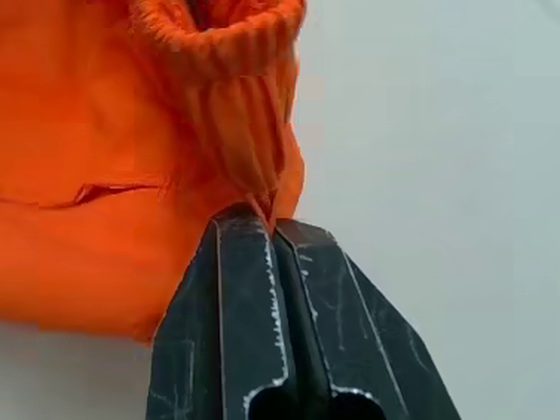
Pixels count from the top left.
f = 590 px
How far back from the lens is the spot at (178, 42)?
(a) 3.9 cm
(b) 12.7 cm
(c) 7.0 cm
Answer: c
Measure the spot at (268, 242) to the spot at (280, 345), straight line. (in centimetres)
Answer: 1.5 cm.
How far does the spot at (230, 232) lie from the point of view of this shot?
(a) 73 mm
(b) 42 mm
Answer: a
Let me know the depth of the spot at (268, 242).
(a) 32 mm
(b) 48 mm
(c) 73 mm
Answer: c
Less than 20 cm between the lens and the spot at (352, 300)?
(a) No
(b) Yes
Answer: b
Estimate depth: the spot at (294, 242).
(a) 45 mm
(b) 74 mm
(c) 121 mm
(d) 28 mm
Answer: b
